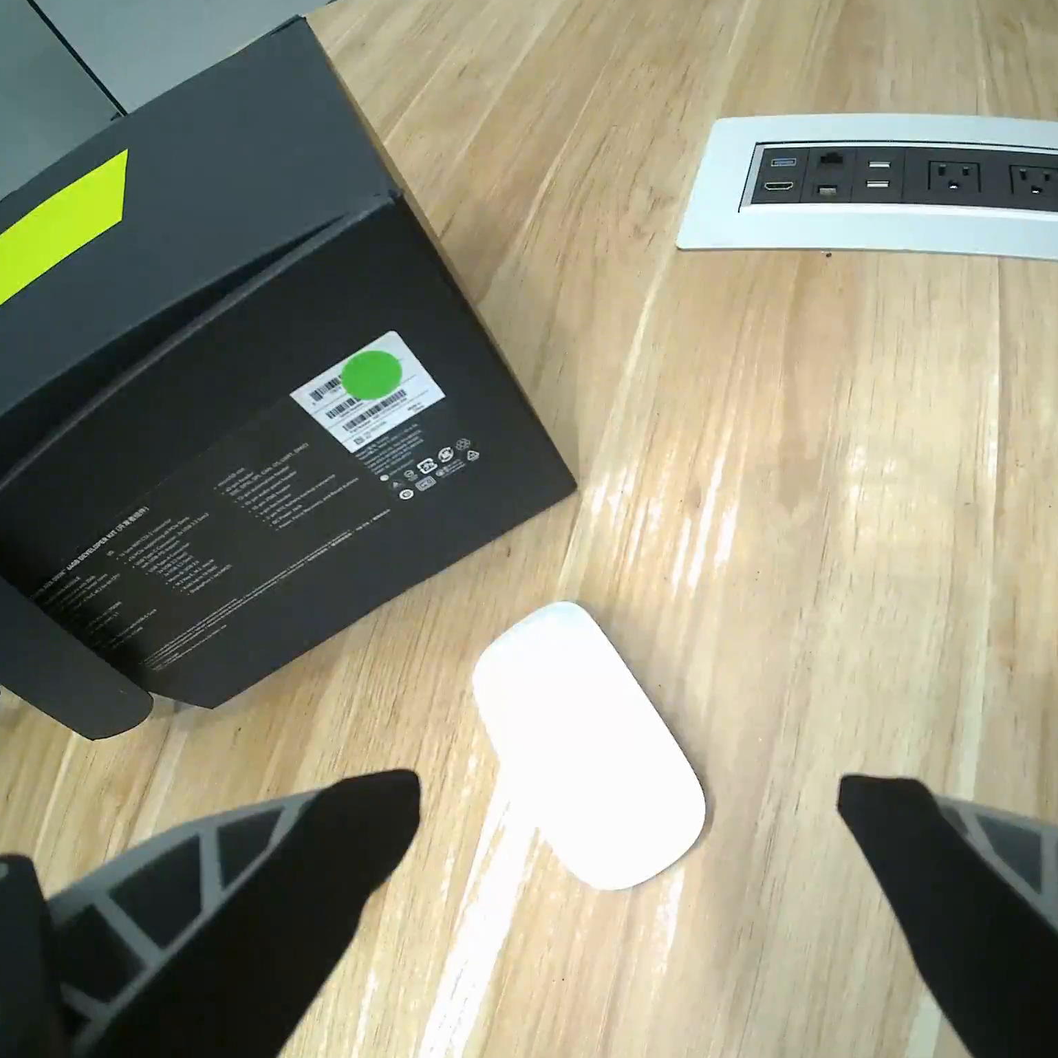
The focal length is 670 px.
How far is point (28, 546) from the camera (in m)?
0.181
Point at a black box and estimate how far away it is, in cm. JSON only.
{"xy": [202, 402], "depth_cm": 18.0}
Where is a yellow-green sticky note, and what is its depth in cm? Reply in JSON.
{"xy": [86, 208], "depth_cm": 20.4}
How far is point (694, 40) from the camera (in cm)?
43.2
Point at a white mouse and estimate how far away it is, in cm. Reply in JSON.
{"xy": [594, 762], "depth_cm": 24.7}
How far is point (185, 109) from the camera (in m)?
0.230
